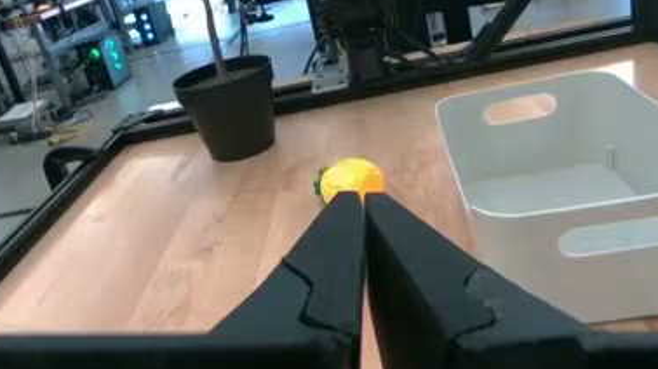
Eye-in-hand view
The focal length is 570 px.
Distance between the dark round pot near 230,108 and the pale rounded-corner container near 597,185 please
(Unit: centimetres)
My estimate is 37.4 centimetres.

